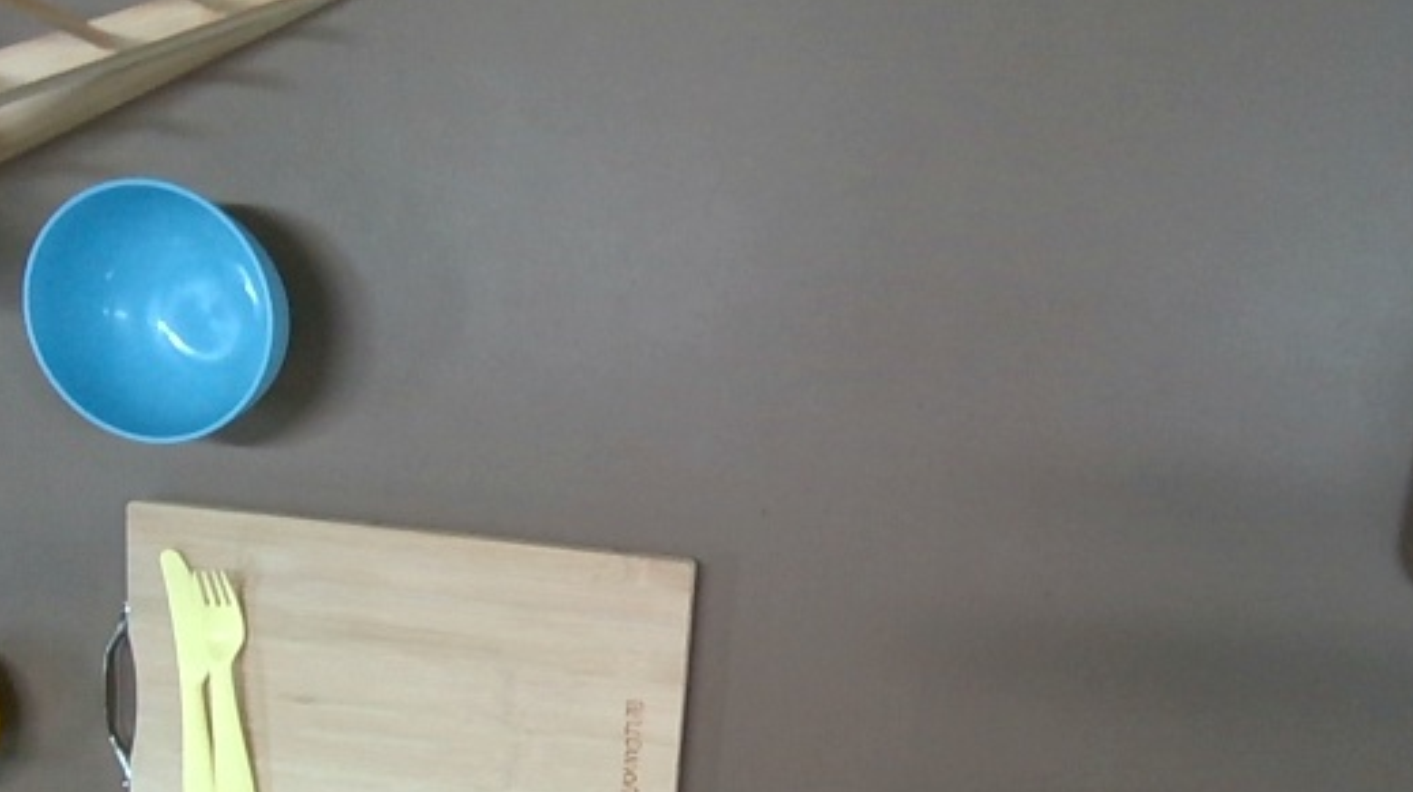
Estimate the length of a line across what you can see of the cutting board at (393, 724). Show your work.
Actual span ≈ 32.4 cm
Edge pixels: (136, 697), (678, 754)
Span in the image = √((678 − 136)² + (754 − 697)²) = 545 px
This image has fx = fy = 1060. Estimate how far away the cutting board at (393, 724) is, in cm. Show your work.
Distance = focal length × actual span / span in the image = 1060 × 32.4 / 545 = 63.0 cm
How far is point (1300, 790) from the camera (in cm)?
61.3
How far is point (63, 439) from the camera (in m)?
0.610
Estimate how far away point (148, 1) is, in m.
0.574
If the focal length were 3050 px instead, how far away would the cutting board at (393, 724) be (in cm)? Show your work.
Distance = focal length × actual span / span in the image = 3050 × 32.4 / 545 = 181.3 cm
